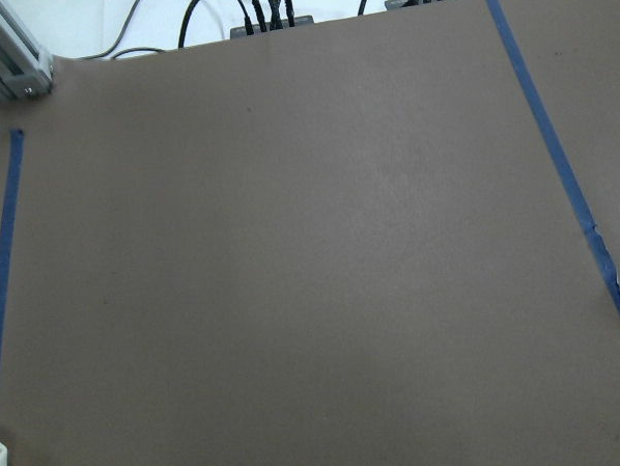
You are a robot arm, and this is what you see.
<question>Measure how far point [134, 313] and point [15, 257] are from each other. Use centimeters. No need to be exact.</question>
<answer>10cm</answer>
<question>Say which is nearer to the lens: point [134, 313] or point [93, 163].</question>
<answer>point [134, 313]</answer>
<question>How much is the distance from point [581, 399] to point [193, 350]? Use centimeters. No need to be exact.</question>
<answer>23cm</answer>
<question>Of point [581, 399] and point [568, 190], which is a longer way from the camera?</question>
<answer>point [568, 190]</answer>
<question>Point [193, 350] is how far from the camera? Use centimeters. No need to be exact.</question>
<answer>30cm</answer>
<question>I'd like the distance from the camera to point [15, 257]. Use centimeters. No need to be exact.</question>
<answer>34cm</answer>
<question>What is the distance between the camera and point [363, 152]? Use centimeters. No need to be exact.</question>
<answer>36cm</answer>
